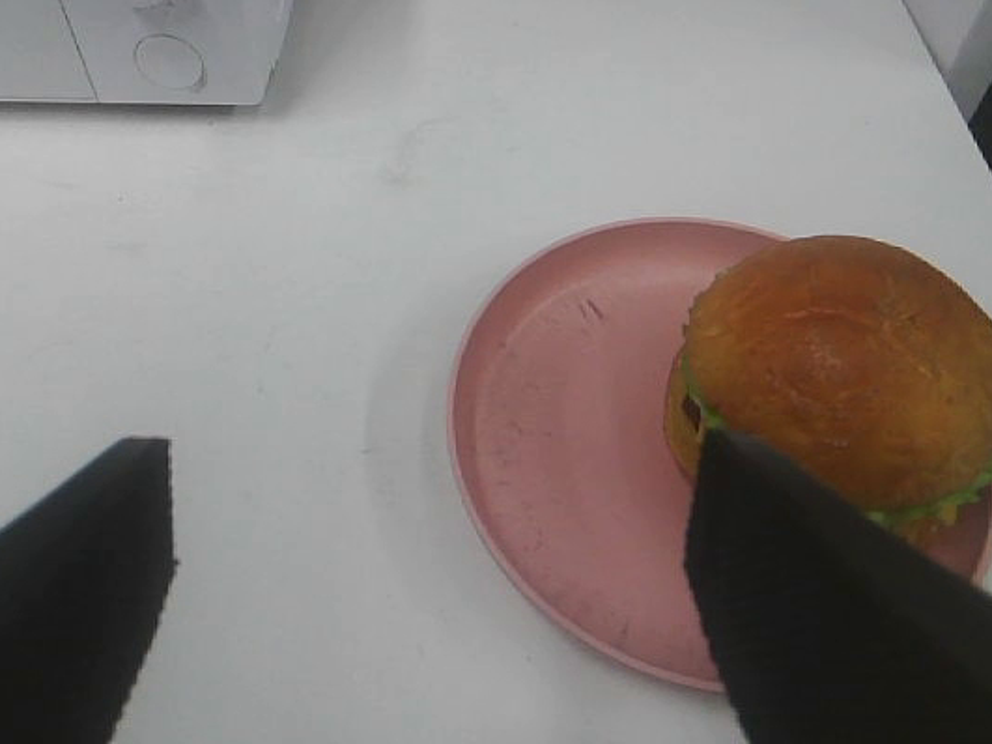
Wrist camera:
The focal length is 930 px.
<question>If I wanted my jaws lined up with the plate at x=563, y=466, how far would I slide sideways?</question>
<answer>It comes to 0.059 metres to the right.</answer>
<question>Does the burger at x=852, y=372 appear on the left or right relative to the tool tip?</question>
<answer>Right, as far as I can tell.</answer>
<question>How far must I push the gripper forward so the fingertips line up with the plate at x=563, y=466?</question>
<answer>Approximately 0.226 metres.</answer>
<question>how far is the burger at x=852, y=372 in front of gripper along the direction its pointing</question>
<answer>0.149 metres more.</answer>
